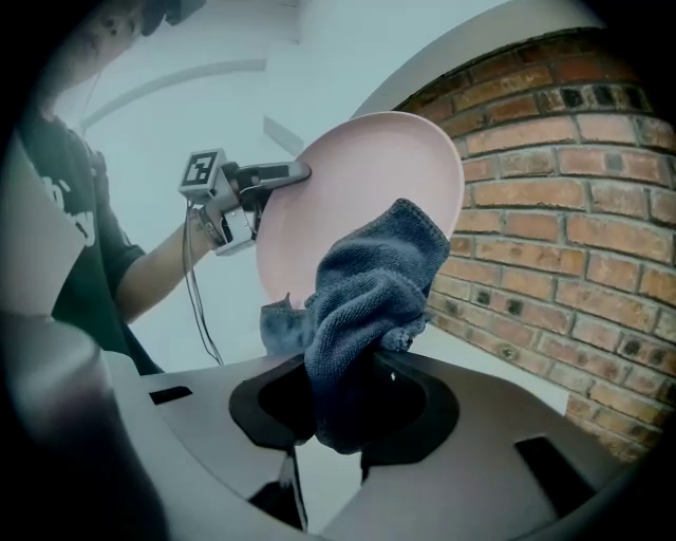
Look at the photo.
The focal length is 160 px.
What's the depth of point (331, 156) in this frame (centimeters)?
20.5 cm
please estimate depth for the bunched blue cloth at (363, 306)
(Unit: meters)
0.084 m
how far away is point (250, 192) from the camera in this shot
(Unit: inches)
7.5 in
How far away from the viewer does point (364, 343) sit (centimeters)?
8.4 cm
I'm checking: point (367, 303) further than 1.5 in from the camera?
yes
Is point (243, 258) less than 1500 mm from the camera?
yes
